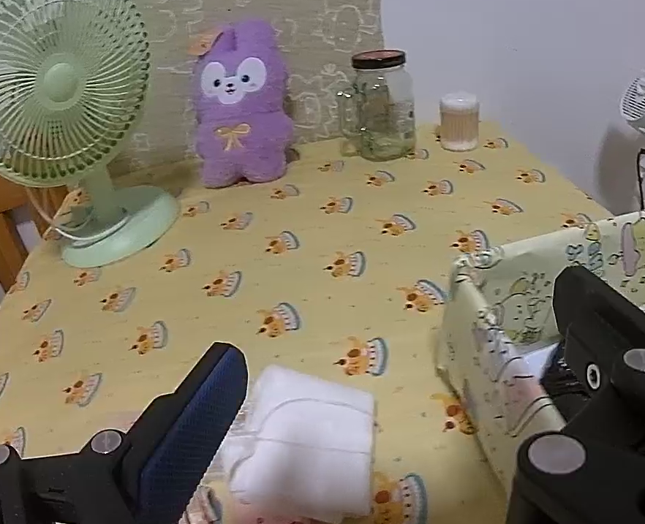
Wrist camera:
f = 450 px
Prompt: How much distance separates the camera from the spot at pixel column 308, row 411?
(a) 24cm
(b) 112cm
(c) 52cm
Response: a

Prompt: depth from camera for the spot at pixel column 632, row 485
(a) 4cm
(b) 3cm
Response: a

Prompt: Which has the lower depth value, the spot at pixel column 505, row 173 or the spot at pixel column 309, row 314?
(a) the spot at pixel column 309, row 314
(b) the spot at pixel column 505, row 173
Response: a

